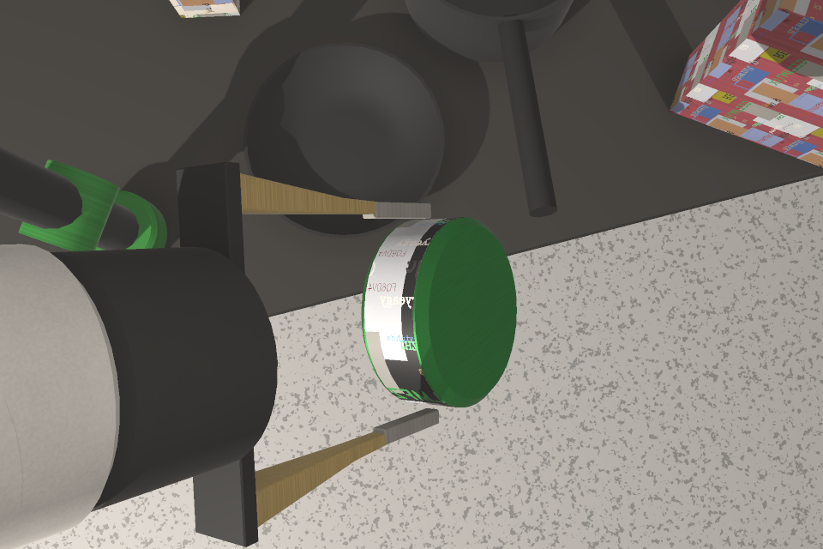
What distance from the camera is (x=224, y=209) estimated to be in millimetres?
225

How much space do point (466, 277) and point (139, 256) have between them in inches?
6.29

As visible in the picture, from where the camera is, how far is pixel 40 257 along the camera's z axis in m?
0.174

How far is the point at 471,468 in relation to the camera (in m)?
1.395

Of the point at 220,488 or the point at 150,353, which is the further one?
the point at 220,488

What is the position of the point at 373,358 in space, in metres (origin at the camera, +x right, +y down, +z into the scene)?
(-0.016, 0.036, 0.319)

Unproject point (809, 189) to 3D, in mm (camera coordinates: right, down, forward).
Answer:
(773, -166, 1453)

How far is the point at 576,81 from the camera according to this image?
708 mm

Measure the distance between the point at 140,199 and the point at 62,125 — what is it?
12.2 centimetres

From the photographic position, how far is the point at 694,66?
670 mm

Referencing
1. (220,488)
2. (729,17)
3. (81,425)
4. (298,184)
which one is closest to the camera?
(81,425)

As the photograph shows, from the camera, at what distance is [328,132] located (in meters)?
0.698

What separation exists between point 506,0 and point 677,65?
17.4 cm

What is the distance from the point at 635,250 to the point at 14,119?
1.095m

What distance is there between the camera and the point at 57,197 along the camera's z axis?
519mm

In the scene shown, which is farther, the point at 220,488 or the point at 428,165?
the point at 428,165

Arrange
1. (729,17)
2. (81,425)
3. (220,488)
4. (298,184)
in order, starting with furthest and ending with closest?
(298,184) > (729,17) > (220,488) > (81,425)

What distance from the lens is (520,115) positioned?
0.592 m

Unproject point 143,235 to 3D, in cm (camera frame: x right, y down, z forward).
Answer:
(-23.5, -3.4, 65.6)

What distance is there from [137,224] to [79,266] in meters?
0.499

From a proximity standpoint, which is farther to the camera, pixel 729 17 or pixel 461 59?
pixel 461 59

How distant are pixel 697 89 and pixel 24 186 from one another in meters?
0.531

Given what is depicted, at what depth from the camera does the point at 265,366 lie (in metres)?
0.207
